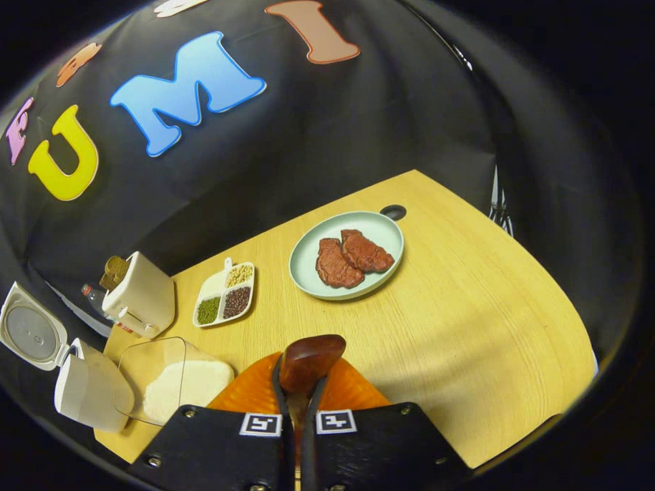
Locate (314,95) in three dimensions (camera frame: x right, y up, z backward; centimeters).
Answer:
(-1.5, 38.7, -42.2)

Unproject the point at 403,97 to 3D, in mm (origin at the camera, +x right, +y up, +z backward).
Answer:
(208, 422, -449)

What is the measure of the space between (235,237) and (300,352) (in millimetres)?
567

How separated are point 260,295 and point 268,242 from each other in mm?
173

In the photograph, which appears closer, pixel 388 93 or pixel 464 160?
pixel 388 93

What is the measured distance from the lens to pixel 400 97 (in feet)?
1.471

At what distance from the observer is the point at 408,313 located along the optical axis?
0.876ft

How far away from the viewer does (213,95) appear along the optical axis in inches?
14.36

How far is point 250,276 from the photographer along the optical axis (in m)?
0.434

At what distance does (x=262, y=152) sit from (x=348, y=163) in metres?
0.210

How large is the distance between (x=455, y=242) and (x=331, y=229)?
0.227m

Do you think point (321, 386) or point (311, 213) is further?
point (311, 213)

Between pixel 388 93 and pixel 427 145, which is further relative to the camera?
pixel 427 145

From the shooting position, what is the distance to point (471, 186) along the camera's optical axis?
1.915ft

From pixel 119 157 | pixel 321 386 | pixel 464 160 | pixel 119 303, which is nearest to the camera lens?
pixel 321 386

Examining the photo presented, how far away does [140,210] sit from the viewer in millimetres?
469

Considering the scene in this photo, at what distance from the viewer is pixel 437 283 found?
0.281 metres

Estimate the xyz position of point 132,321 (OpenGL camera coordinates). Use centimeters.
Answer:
(-42.3, -18.9, -34.9)

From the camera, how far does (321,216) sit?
0.518 metres

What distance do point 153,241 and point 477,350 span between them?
765 millimetres

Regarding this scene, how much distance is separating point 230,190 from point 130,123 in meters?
0.356

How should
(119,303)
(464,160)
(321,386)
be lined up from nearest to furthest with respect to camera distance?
(321,386)
(119,303)
(464,160)

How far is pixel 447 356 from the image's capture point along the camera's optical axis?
7.99 inches
